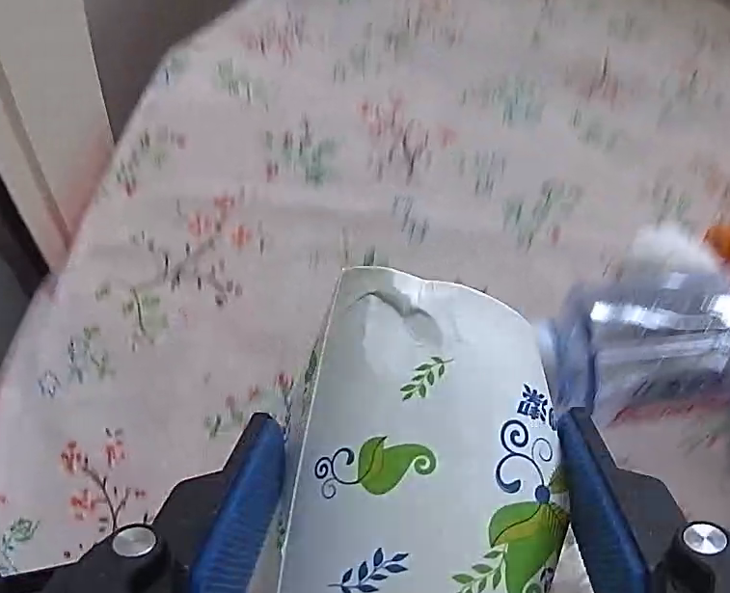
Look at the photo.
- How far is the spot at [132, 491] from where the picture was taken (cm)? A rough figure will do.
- The camera is 20cm from the spot at [132, 491].
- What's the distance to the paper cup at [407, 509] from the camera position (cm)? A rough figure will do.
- I'd estimate 9cm.
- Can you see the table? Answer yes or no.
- Yes.
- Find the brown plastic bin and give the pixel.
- No brown plastic bin in view, so I can't say.
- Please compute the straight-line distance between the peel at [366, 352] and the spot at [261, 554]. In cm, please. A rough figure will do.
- I can't find the peel in this picture.
